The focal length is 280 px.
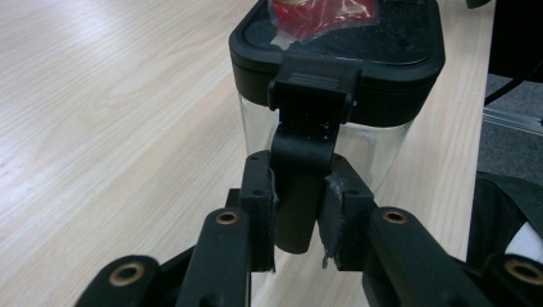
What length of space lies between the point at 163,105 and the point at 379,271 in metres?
0.190

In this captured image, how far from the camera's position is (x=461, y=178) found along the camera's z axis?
0.541 feet

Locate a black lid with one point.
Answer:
(336, 77)

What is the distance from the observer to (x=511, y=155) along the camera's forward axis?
3.313 ft

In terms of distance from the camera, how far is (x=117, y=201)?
0.158 m

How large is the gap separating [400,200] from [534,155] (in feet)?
4.041

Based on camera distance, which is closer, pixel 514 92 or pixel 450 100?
pixel 450 100

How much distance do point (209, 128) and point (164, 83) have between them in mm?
69

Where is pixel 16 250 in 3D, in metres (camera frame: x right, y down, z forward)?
(-0.130, 0.049, 0.141)

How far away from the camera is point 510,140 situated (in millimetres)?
1056

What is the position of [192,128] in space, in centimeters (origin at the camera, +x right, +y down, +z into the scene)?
(-5.5, -1.8, 19.4)

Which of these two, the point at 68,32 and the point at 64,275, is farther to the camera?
the point at 68,32

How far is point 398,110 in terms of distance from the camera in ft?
0.290

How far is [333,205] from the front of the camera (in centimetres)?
7.9

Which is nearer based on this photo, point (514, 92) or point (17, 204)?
point (17, 204)

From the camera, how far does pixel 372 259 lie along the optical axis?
72mm

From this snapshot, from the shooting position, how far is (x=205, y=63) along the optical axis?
24.5 cm

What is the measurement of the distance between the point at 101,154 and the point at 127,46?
0.136 meters
